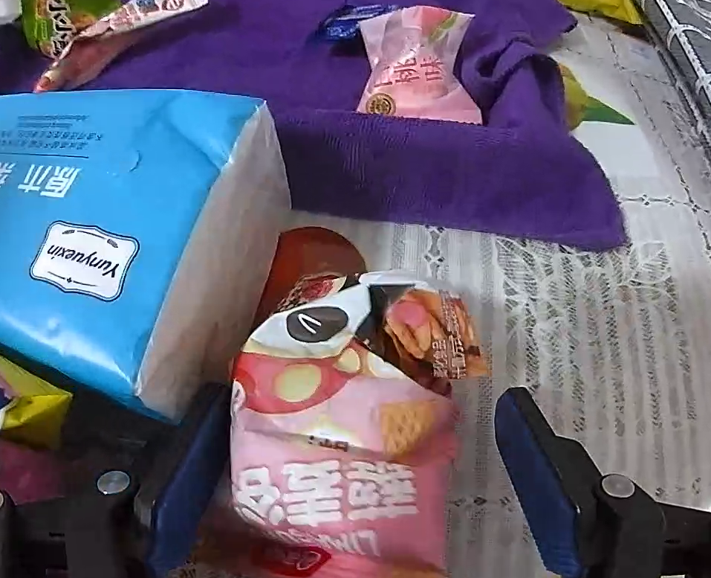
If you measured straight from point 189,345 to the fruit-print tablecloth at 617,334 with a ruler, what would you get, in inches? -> Roughly 5.3 inches.
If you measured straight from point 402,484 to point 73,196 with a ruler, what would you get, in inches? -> Roughly 3.9 inches.
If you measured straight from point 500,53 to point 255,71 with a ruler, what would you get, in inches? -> Roughly 4.7 inches.
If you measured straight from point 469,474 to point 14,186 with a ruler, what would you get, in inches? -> Roughly 5.9 inches.
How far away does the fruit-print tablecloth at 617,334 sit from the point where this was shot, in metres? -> Roughly 0.141 metres.
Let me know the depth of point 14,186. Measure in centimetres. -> Roughly 9.7 centimetres.
